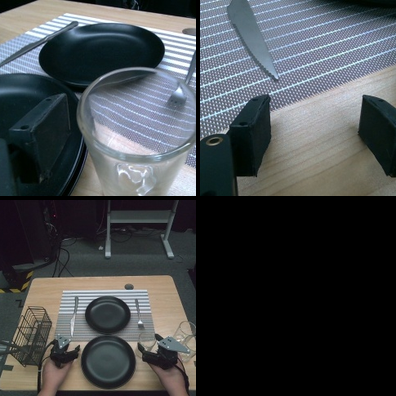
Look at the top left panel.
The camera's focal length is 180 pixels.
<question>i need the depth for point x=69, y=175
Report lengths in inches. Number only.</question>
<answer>5.6</answer>
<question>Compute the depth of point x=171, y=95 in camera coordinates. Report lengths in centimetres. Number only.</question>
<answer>11.7</answer>
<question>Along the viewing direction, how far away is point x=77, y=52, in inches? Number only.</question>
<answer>13.3</answer>
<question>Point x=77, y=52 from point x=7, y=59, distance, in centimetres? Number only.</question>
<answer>13.5</answer>
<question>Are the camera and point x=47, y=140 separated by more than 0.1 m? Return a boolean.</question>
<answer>false</answer>
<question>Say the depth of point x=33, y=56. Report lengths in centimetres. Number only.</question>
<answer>36.0</answer>
